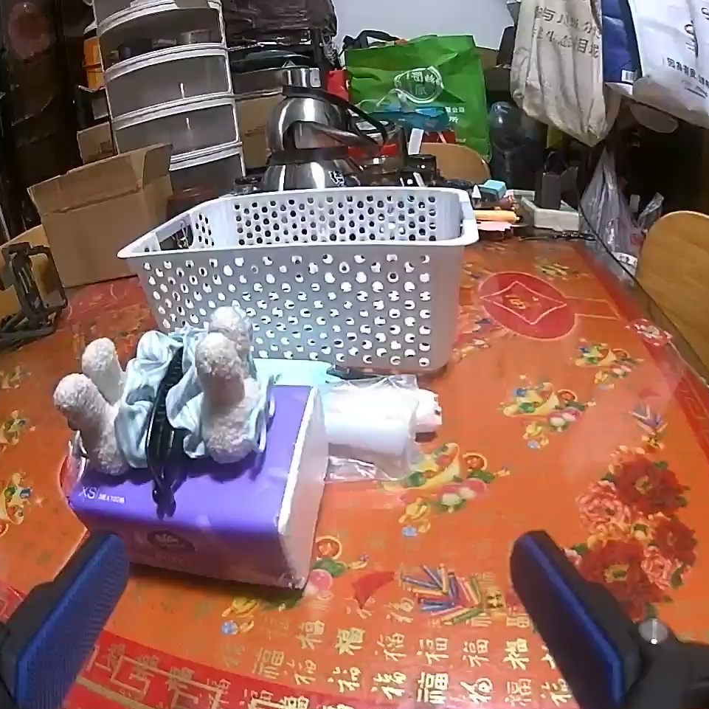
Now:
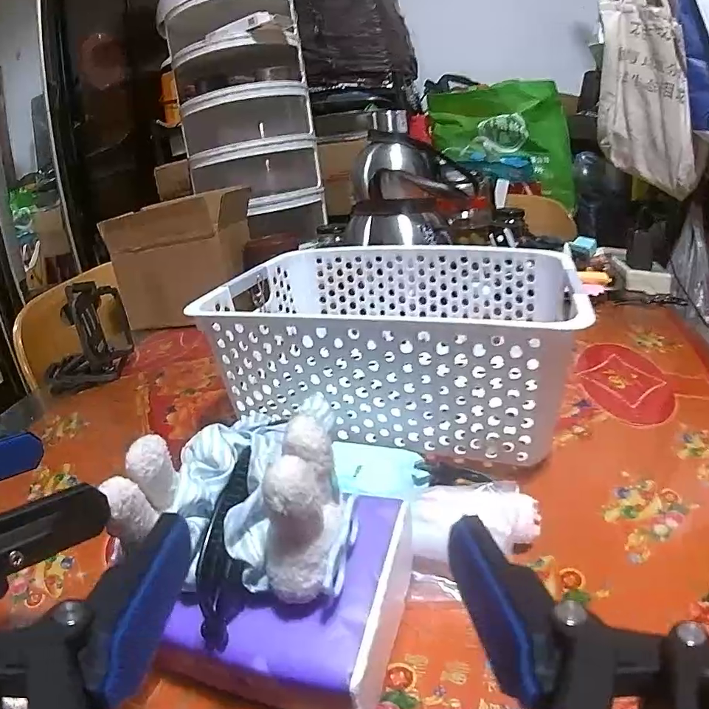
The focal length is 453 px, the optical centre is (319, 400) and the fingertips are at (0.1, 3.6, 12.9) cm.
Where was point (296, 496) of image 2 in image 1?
[221, 359]
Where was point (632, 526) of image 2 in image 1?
[530, 419]
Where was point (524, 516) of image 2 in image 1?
[425, 406]
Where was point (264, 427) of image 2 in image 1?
[193, 331]
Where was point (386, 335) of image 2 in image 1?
[296, 259]
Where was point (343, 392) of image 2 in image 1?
[260, 314]
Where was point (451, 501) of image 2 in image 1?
[359, 392]
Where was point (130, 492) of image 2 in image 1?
[85, 384]
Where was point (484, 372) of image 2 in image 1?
[382, 286]
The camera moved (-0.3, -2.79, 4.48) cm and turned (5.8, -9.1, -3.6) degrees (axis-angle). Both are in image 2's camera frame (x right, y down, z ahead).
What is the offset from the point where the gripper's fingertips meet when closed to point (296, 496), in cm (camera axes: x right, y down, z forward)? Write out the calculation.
Same point in image 1: (221, 359)
Lens distortion: small
Without the rotation = (221, 359) rotated by (-5.8, 9.1, 3.6) degrees = (296, 402)
Shift in y = 402 - 496 = -94 px
Pixels from centre = 402 - 400 = 2 px
Depth = (focal length * move down - pixels from centre * move ahead) / shift = (453 * (-2.79) - 2 * 4.48) / (-94) = (-1263.87 - 8.96) / (-94) = -1272.83 / (-94) = 13.5 cm
Right of the camera = (x - centre x) * depth / focal length = (296 - 319) * 13.5 / 453 = -0.7 cm
Down from the camera = (y - centre y) * depth / focal length = (496 - 400) * 13.5 / 453 = 2.9 cm
Offset = (right, down, depth) - fingertips = (-0.7, 2.9, 13.5) - (0.1, 3.6, 12.9) = (-0.8, -0.7, 0.6) cm
Between the fingers? maybe
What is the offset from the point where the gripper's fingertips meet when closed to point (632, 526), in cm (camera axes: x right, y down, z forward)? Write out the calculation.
Same point in image 1: (530, 419)
Lens distortion: too large to triangulate
Depth ≈ 24.3 cm
Right of the camera ≈ 21.1 cm
Down from the camera ≈ 8.5 cm
Offset = (right, down, depth) - fingertips = (21.1, 8.5, 24.3) - (0.1, 3.6, 12.9) = (21.0, 4.9, 11.4) cm
Between the fingers? no
